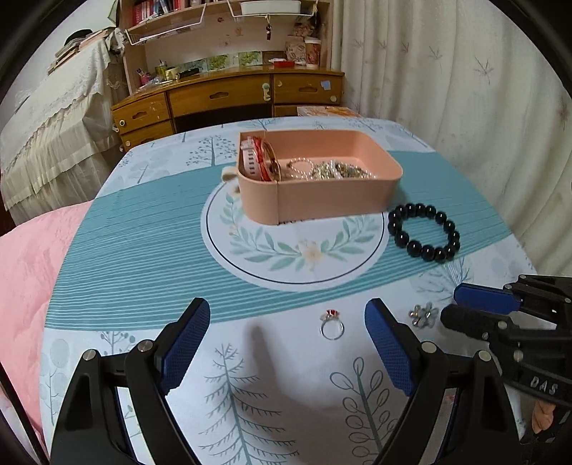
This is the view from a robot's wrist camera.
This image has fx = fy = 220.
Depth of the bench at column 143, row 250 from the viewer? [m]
Close to 0.197 m.
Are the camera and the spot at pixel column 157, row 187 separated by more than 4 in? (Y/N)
Y
